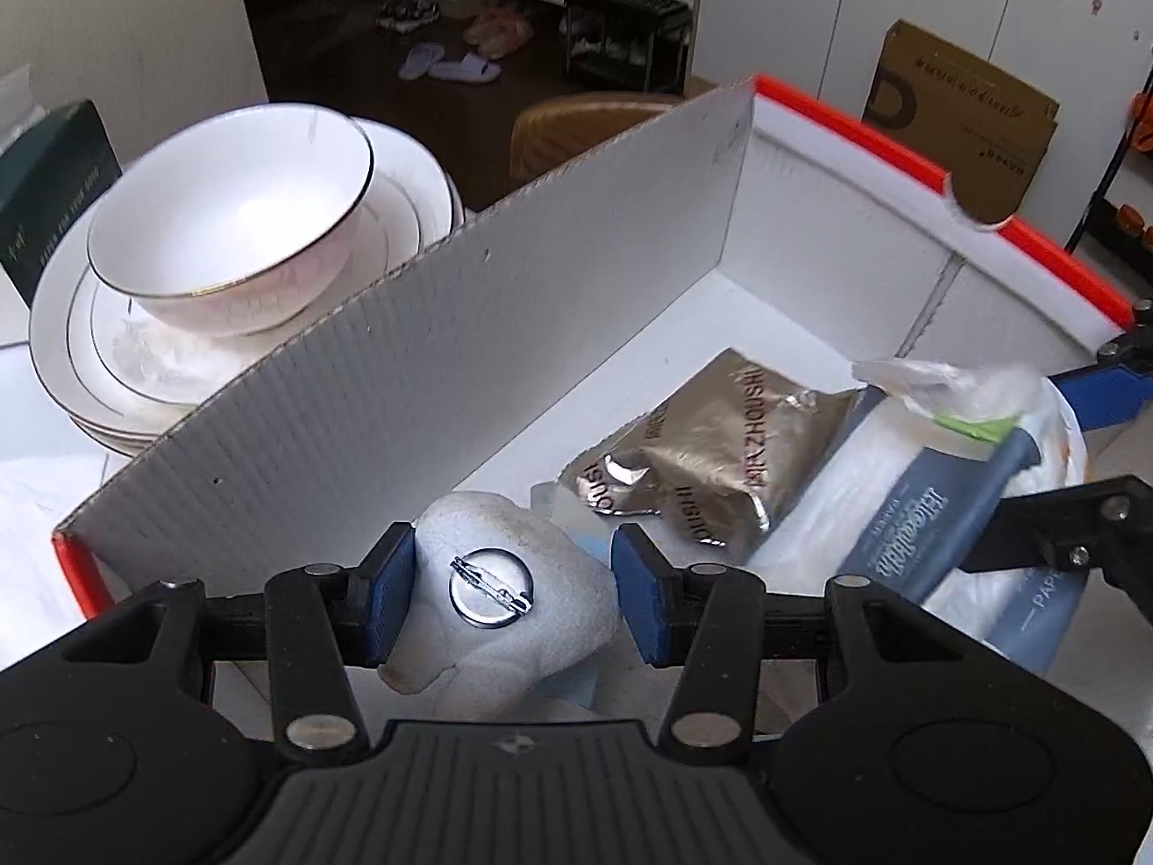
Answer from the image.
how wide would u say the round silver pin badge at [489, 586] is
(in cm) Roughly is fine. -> 2 cm
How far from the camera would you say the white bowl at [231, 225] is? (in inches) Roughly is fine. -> 10 in
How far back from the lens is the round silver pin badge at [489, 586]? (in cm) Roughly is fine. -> 13 cm
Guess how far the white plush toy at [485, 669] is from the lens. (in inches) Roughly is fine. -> 5 in
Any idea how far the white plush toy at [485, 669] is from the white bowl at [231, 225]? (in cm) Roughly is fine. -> 21 cm
